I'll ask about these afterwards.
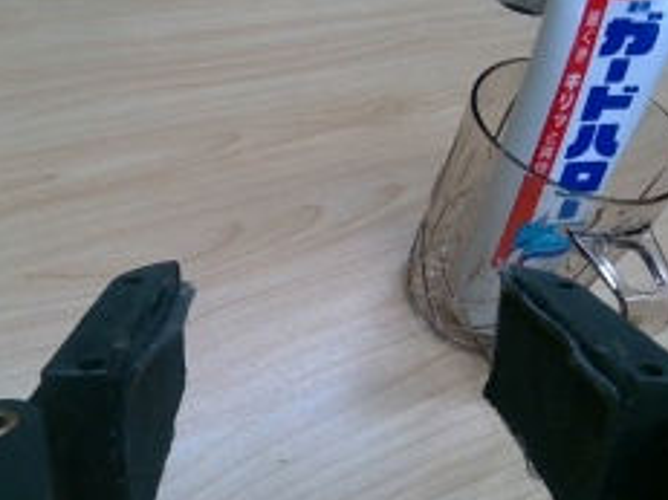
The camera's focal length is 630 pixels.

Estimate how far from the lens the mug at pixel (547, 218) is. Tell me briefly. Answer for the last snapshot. 21.1 cm from the camera.
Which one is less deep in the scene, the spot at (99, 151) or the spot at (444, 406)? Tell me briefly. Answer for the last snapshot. Looks like the spot at (444, 406).
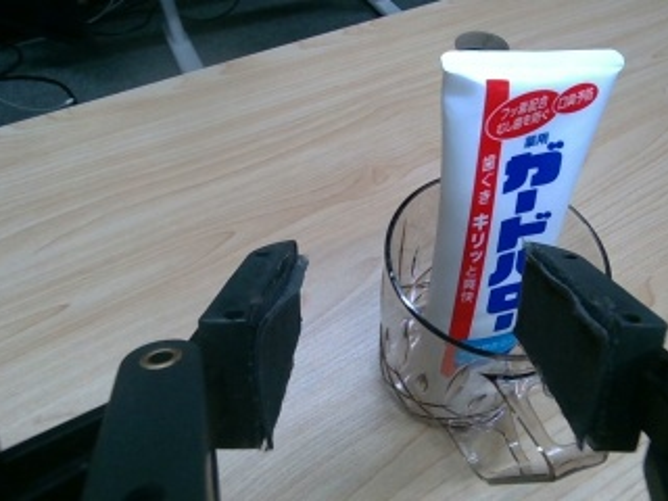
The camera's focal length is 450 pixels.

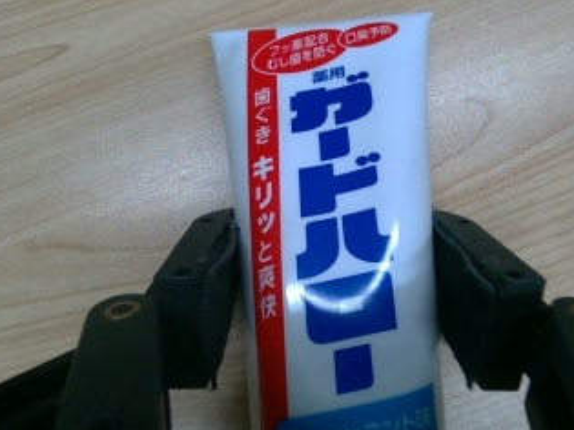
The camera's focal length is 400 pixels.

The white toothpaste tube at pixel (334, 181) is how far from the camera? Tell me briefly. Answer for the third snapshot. I'd say 8.7 cm.
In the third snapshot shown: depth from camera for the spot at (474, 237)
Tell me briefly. It's about 7.7 cm away.
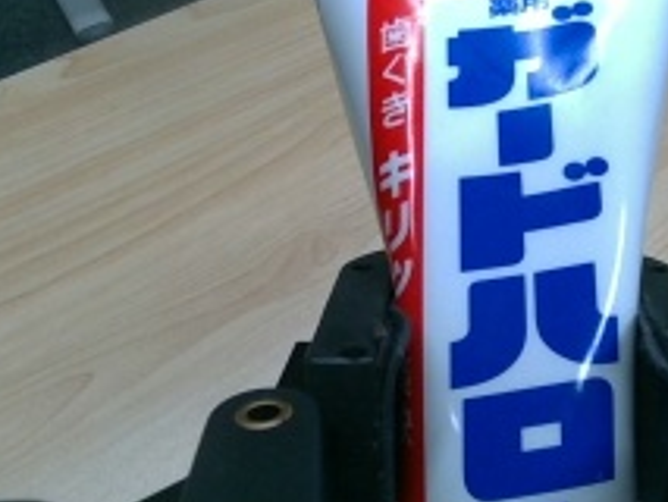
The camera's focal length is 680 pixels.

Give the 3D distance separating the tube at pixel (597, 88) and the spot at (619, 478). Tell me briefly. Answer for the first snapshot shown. About 17.7 cm.
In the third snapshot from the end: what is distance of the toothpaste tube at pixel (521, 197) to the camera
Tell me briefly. The depth is 14.4 cm.
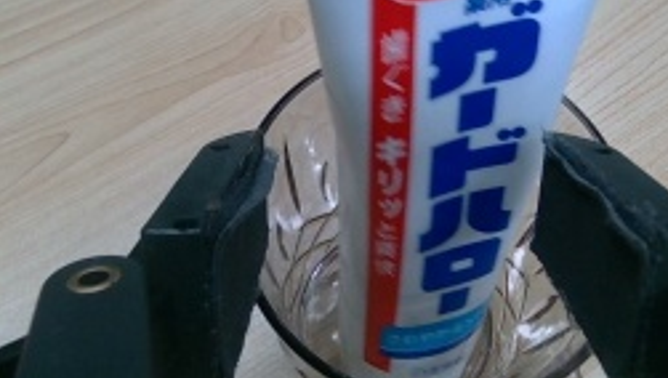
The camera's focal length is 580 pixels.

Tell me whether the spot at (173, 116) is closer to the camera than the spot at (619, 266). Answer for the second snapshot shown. No.
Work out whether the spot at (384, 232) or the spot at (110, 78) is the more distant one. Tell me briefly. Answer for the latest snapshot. The spot at (110, 78) is farther.
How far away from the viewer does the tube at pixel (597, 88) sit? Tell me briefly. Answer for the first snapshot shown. I'd estimate 22.2 cm.
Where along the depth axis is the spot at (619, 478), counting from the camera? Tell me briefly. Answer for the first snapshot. That's 7.4 cm.
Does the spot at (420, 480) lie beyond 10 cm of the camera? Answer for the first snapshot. Yes.
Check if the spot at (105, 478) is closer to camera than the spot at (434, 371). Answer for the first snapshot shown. Yes.
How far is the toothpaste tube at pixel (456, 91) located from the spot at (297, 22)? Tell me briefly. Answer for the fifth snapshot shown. Just about 17.9 cm.
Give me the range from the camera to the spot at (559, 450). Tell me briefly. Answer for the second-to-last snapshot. Depth: 7.9 cm.
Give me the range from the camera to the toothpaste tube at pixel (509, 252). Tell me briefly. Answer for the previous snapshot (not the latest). 8.1 cm from the camera.
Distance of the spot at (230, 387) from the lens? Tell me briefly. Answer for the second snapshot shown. Approximately 7.4 cm.
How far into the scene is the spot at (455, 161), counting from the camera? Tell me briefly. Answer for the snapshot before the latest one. Estimated at 8.1 cm.
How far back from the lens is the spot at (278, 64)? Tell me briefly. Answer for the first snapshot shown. Close to 39.0 cm.
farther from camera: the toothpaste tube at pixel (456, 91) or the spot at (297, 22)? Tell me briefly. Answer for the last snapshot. the spot at (297, 22)
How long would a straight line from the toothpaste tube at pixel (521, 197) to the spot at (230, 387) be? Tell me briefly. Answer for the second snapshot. It comes to 11.1 cm.
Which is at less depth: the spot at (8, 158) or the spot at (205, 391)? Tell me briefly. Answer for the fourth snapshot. The spot at (205, 391), it seems.
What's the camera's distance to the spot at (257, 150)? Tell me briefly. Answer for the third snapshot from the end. Around 9.3 cm.
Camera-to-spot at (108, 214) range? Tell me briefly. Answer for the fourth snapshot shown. 32.3 cm.
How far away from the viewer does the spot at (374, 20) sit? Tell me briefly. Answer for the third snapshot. Roughly 10.4 cm.
